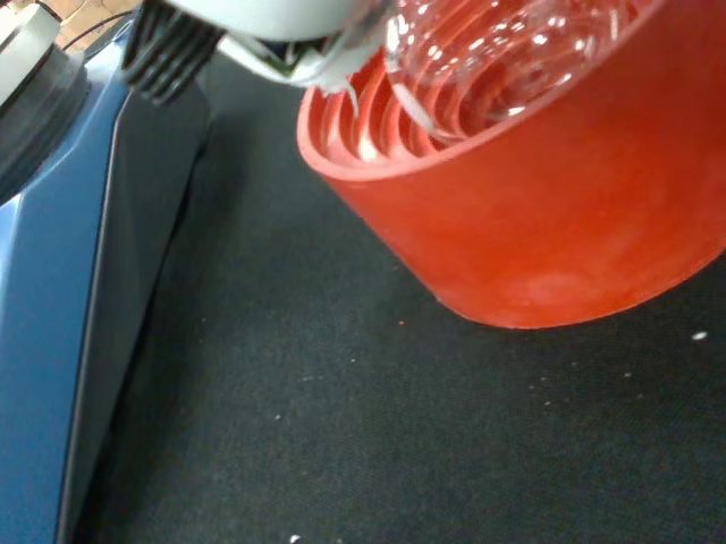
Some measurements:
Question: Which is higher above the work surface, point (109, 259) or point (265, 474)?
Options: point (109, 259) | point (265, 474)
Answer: point (109, 259)

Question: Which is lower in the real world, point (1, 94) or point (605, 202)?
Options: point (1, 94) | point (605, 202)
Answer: point (605, 202)

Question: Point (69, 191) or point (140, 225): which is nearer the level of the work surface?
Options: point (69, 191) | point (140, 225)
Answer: point (140, 225)

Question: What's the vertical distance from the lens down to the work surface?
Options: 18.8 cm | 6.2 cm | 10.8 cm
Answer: 10.8 cm

